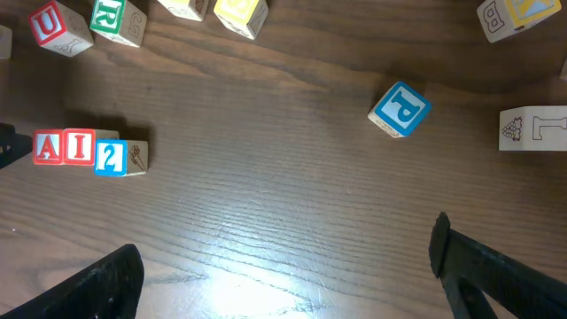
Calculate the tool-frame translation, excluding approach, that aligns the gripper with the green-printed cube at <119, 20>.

Left: 133 millimeters / up: 76 millimeters.

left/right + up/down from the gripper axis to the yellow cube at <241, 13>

Left: 31 millimeters / up: 81 millimeters.

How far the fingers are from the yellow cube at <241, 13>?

193 millimeters.

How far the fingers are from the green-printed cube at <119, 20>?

241 millimeters.

